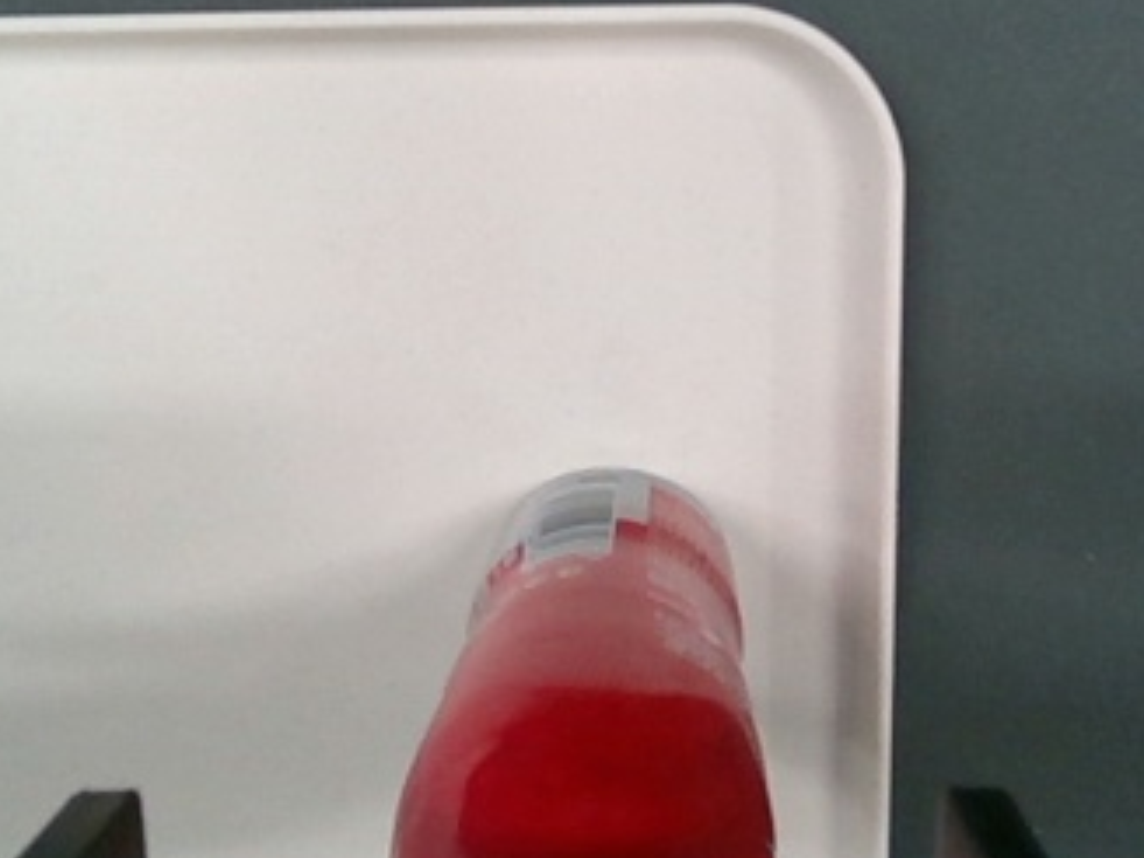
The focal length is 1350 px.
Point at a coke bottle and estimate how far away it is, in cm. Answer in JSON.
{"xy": [589, 768], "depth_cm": 15.0}
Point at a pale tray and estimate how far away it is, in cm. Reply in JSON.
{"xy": [5, 313], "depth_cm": 28.0}
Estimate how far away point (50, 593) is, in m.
0.290
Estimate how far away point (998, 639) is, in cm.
29.3
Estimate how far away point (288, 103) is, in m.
0.273
